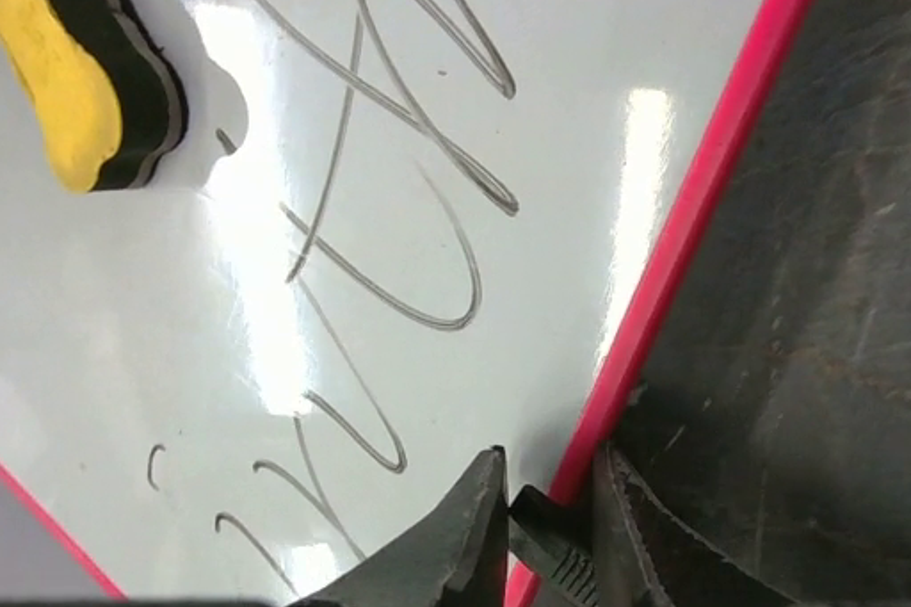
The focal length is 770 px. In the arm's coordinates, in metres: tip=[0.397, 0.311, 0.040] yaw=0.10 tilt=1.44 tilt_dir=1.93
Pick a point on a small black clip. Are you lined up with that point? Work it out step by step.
Small black clip: at (554, 549)
Spot straight below the gripper: (554, 465)
Gap right in the picture ≈ 0.003 m
Gap up in the picture ≈ -0.016 m
Picture right, in the arm's axes = (cos(yaw), sin(yaw)) = (cos(0.10), sin(0.10)) = (0.995, 0.100)
Picture up, in the arm's axes = (-sin(yaw), cos(yaw)) = (-0.100, 0.995)
Move = gap right × picture right + gap up × picture up = 0.003 × (0.995, 0.100) + (-0.016) × (-0.100, 0.995) = (0.005, -0.016) m
New position = tip + move = (0.397, 0.311) + (0.005, -0.016) = (0.402, 0.295) m
Distance to move = √(0.005² + (-0.016)²) = 0.017 m
Lined up (within 0.02 m)? 0.017 < 0.02, so yes
